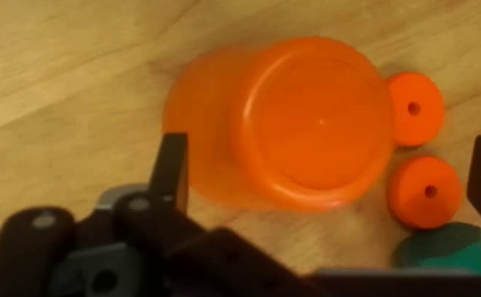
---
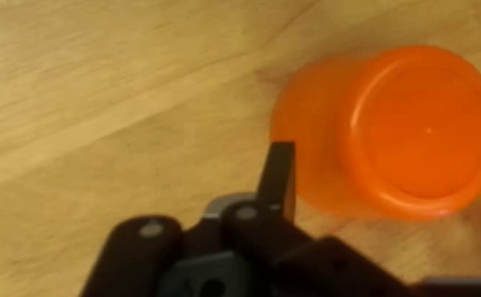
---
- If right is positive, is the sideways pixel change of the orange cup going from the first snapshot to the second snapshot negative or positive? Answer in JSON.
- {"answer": "positive"}
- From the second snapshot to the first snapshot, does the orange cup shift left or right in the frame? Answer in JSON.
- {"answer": "left"}
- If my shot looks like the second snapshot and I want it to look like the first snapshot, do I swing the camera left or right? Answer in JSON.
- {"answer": "right"}
